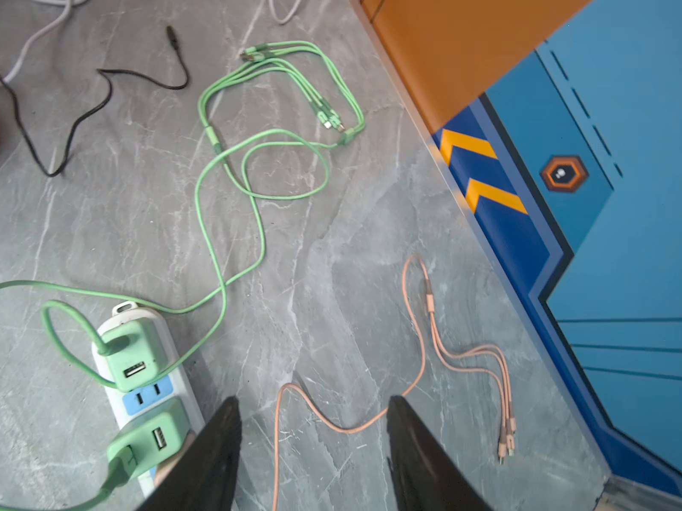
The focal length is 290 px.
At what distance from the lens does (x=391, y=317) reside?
0.359 metres

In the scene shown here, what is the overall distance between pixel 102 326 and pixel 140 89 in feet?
0.756

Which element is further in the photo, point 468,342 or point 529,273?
point 529,273

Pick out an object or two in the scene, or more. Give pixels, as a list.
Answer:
- white power strip (127, 315)
- pink cable (425, 354)

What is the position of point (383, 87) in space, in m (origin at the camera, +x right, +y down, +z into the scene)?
(0.062, -0.234, 0.430)

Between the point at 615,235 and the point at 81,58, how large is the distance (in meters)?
0.609

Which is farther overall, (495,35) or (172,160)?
(495,35)

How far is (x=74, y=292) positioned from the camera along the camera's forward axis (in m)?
0.228

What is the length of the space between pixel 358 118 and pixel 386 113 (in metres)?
0.053

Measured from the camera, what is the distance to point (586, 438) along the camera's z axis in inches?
18.17

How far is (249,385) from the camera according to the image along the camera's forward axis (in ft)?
0.906

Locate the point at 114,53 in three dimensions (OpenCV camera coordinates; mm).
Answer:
(-240, -199, 277)

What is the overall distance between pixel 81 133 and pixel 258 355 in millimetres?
264

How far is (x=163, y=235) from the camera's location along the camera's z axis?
26.7 cm

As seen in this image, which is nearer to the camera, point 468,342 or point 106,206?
point 106,206

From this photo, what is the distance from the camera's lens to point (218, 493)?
73 mm

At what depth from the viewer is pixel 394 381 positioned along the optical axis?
344 millimetres

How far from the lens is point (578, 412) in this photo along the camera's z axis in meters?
0.482
